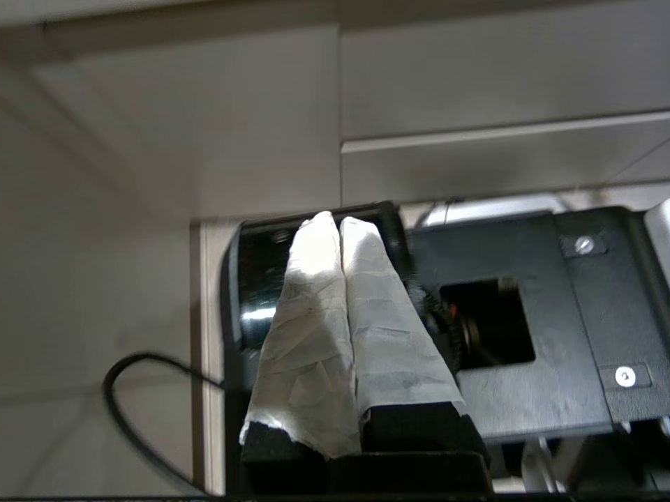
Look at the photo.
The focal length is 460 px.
how far away is pixel (10, 30) from the camera in this shot
Give it in mm. No need to be exact. 417
Compare pixel (594, 376) with pixel (155, 62): which one is closer to the camera? pixel (594, 376)
Give me the direct distance from pixel (216, 108) to pixel (447, 100). Give it in mm. No need to be exact. 299
